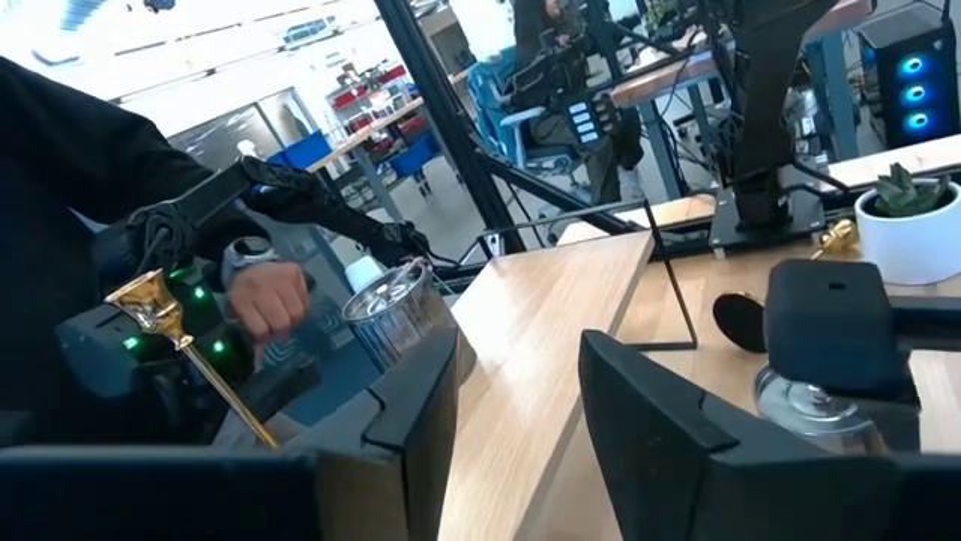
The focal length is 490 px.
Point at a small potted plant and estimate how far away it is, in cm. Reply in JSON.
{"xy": [903, 211], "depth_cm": 44.3}
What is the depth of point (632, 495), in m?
0.079
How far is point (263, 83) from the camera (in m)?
4.571
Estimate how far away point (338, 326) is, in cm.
167.9
